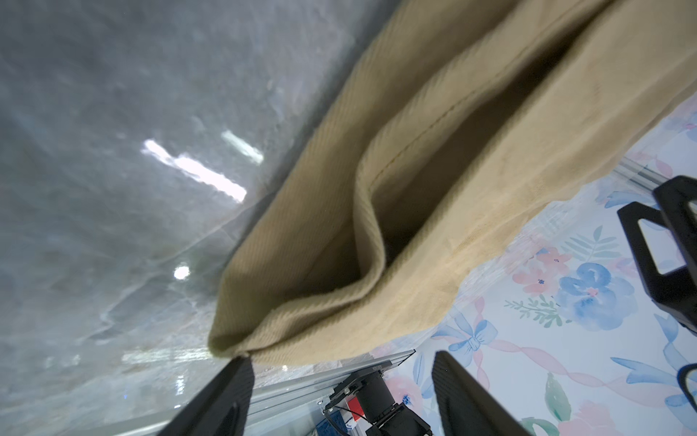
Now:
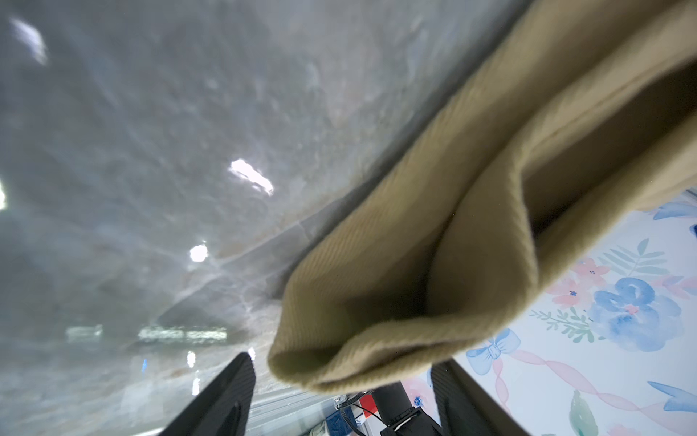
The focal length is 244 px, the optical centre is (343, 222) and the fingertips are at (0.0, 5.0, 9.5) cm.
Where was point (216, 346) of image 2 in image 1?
[170, 340]
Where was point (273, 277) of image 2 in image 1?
[209, 274]
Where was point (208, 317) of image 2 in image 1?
[155, 312]
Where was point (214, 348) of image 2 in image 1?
[168, 342]
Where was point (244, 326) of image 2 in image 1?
[193, 320]
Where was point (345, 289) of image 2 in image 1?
[276, 281]
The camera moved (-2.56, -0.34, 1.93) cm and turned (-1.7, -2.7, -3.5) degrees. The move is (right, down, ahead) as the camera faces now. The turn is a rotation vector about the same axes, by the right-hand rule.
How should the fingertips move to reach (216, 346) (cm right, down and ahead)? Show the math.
In image 1: (170, 340)
Lens distortion: small
Without the rotation = (170, 340) rotated by (1.7, 2.7, 3.5) degrees = (183, 318)
Shift in x = 183 - 216 = -33 px
Pixels from centre = 183 - 343 = -160 px
Depth = (focal length * move right - pixels from centre * move ahead) / shift = (244 * (-2.56) - (-160) * 1.93) / (-33) = (-624.64 - (-308.8)) / (-33) = -315.84 / (-33) = 9.6 cm
Right of the camera ≈ -5.0 cm
Down from the camera ≈ 4.6 cm
Offset = (right, down, depth) - fingertips = (-5.0, 4.6, 9.6) - (0.0, 5.0, 9.5) = (-5.0, -0.4, 0.1) cm
If I closed now, would that point be between the fingertips? maybe
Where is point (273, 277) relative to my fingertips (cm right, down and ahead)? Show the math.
In image 1: (209, 274)
Lens distortion: small
Without the rotation = (209, 274) rotated by (1.7, 2.7, 3.5) degrees = (222, 258)
Shift in x = 222 - 273 = -51 px
Pixels from centre = 222 - 343 = -121 px
Depth = (focal length * move right - pixels from centre * move ahead) / shift = (244 * (-2.56) - (-121) * 1.93) / (-51) = (-624.64 - (-233.53)) / (-51) = -391.11 / (-51) = 7.7 cm
Right of the camera = (x - centre x) * depth / focal length = (273 - 343) * 7.7 / 244 = -2.2 cm
Down from the camera = (y - centre y) * depth / focal length = (277 - 222) * 7.7 / 244 = 1.7 cm
Offset = (right, down, depth) - fingertips = (-2.2, 1.7, 7.7) - (0.0, 5.0, 9.5) = (-2.2, -3.3, -1.8) cm
If I closed now, would that point be between the fingertips? no
